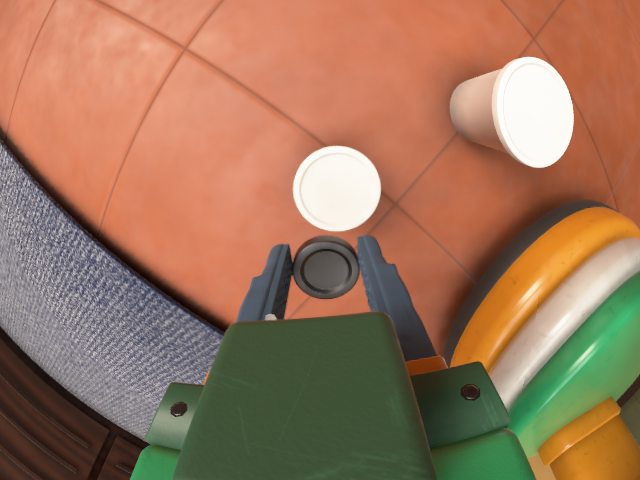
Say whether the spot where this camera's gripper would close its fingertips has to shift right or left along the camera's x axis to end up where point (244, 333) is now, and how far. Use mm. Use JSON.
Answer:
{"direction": "left", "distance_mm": 16}

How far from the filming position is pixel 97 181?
291 millimetres

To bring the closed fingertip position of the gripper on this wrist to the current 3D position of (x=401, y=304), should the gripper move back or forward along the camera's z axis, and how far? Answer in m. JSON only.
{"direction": "back", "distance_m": 0.069}

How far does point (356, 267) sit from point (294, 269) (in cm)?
3.6

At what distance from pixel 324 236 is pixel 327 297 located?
0.04 m

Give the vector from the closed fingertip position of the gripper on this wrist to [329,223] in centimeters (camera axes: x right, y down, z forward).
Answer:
(0.6, -2.2, 7.7)

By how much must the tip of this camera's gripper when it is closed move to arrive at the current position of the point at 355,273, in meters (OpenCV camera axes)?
(0.018, 0.012, -0.004)

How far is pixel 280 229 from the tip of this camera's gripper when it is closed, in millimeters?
161

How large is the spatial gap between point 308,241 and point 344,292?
0.04m

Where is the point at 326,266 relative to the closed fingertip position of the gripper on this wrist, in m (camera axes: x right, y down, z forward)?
(0.001, 0.008, -0.003)

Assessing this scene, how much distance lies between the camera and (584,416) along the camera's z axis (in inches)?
8.35

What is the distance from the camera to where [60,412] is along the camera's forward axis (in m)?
0.40

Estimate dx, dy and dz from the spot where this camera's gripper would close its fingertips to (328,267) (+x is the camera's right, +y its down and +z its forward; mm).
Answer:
(2, 9, -3)

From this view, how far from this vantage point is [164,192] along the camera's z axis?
0.30 meters

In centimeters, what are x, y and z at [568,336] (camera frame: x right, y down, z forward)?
(25.4, 9.9, 19.6)

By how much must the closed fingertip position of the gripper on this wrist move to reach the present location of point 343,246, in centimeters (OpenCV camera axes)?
(1.1, -0.4, -1.0)

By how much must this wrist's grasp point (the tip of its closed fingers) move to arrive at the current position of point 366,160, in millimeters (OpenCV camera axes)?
(35, -73, 54)

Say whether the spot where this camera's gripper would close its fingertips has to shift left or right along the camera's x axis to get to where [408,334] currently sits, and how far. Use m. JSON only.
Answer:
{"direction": "right", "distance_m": 0.026}

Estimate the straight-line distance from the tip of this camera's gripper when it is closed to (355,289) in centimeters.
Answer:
19.8

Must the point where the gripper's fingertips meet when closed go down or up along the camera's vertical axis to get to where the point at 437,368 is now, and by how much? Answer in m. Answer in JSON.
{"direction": "down", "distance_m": 0.028}
